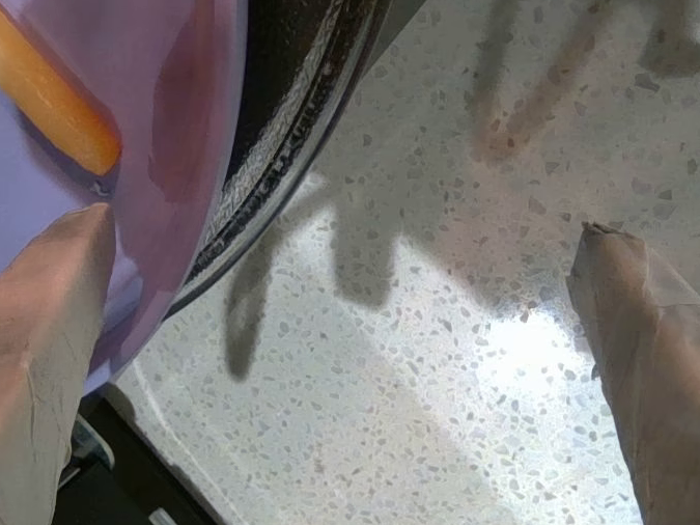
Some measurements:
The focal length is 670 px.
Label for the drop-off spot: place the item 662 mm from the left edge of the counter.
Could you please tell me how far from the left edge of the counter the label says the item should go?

662 mm

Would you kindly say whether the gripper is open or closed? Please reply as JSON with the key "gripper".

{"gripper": "open"}

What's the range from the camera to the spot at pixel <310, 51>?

Roughly 11.6 centimeters.

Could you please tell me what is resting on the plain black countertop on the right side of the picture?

The countertop on the right isn't plain black; it is pale with grey speckles, and only the gripper and shadows appear over it.

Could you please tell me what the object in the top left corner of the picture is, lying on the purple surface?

It is an orange, stick-shaped object with a rounded end that looks like a carrot.

